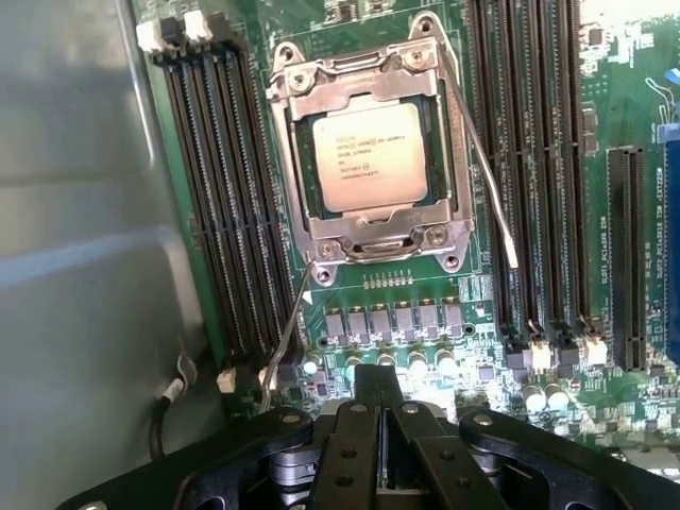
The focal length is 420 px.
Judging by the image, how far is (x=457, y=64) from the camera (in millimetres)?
159

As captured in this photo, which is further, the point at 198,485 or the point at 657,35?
the point at 657,35

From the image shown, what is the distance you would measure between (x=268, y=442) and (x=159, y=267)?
0.377ft

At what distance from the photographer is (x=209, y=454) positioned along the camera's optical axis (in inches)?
3.45

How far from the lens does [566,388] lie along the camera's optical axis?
0.600ft

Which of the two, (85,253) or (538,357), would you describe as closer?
(85,253)

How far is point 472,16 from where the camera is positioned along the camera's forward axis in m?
0.154

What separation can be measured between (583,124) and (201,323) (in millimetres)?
186

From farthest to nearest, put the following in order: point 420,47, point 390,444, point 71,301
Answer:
point 420,47 → point 71,301 → point 390,444

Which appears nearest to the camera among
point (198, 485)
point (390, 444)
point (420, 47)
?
point (198, 485)

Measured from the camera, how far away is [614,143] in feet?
0.520

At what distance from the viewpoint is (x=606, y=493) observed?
7.6 cm

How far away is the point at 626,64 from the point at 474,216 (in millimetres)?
76

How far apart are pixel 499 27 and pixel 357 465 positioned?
0.155 metres

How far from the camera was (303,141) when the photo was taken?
174 millimetres

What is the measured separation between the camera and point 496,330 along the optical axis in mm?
179

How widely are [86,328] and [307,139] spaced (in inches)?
4.24

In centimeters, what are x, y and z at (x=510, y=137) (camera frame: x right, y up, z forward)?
(6.6, 4.7, 16.0)

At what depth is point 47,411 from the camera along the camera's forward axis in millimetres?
123

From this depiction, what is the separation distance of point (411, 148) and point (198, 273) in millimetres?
113

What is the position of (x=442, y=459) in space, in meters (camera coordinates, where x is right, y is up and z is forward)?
(0.020, -0.040, 0.082)

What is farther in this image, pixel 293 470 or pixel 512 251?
pixel 512 251

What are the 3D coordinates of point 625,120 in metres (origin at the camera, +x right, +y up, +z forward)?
(0.108, 0.053, 0.156)
